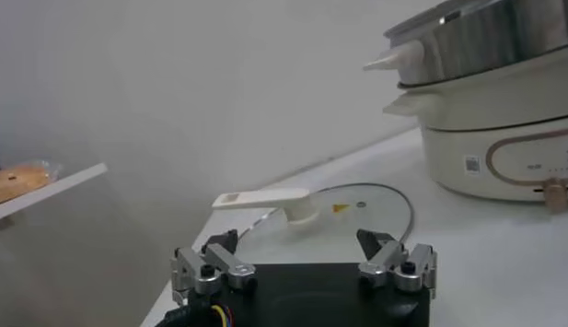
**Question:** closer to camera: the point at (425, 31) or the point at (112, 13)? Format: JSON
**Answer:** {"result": "point at (425, 31)"}

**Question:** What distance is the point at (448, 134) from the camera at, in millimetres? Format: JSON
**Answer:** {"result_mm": 340}

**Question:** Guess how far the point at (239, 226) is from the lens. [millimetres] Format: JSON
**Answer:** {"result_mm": 596}

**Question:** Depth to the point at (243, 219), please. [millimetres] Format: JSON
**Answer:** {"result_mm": 622}

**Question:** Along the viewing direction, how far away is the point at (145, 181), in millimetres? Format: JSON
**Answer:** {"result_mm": 826}

